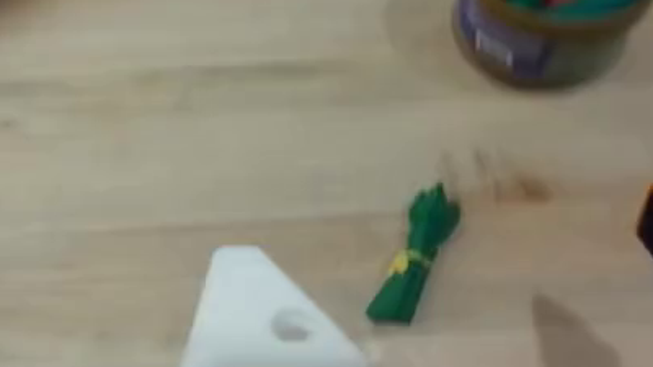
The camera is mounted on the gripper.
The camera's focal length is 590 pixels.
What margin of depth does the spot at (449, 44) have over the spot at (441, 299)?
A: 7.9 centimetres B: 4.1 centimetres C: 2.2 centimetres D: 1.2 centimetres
A
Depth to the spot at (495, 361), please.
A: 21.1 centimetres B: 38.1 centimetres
B
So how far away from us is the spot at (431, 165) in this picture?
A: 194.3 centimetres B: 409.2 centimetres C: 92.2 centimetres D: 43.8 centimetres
D
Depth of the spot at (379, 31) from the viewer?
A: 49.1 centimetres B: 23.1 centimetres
A
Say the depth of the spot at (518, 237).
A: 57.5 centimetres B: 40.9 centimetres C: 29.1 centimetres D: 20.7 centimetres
B
